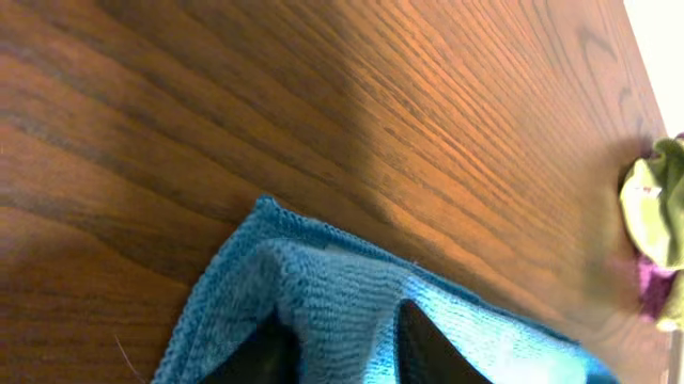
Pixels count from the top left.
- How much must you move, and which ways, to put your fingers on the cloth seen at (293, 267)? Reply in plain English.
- Go 0.012 m left, 0.018 m up and 0.002 m back.
